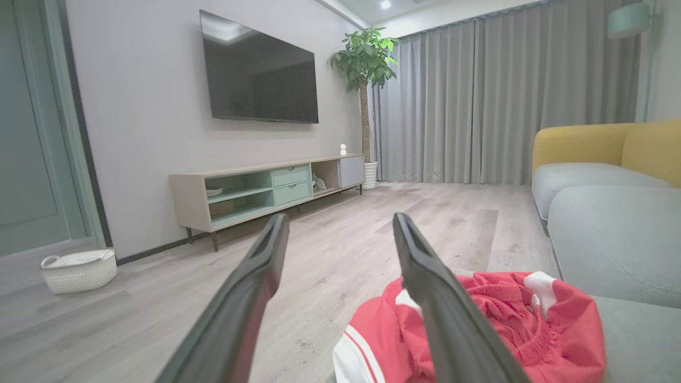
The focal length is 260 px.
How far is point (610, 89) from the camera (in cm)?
261.3
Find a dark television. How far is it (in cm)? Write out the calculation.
Position in the image: (260, 74)
Opposite edges: (256, 120), (261, 32)
Size in pixels = sqrt((261 - 256)^2 + (120 - 32)^2) = 88 px
Real size ≈ 73.9 cm
Distance = focal length * real size / size in pixels = 260 * 73.9 / 88 = 218.3 cm
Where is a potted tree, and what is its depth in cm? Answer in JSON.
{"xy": [365, 58], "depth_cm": 306.6}
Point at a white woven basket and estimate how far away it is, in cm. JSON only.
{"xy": [79, 271], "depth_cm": 123.1}
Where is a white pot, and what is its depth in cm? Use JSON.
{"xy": [369, 175], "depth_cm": 349.2}
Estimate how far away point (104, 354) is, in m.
0.837
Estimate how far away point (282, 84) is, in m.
2.369
